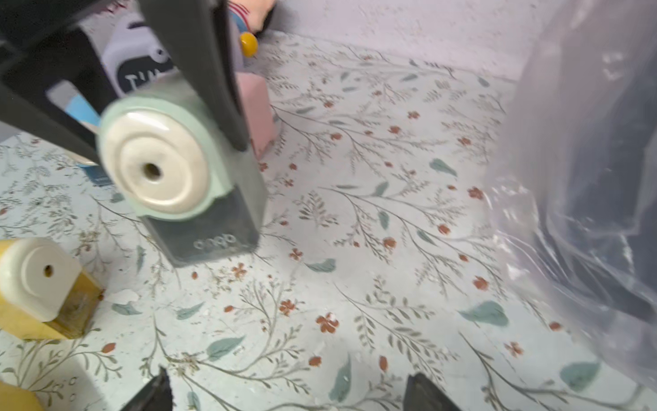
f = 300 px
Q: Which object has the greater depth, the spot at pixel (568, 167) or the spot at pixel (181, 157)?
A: The spot at pixel (568, 167).
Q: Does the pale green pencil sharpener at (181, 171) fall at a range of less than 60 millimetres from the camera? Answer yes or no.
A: No.
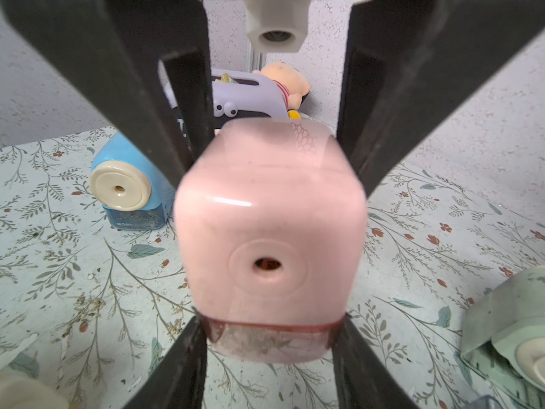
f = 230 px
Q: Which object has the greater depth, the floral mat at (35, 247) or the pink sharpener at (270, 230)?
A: The floral mat.
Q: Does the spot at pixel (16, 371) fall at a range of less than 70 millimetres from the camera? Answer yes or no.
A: No.
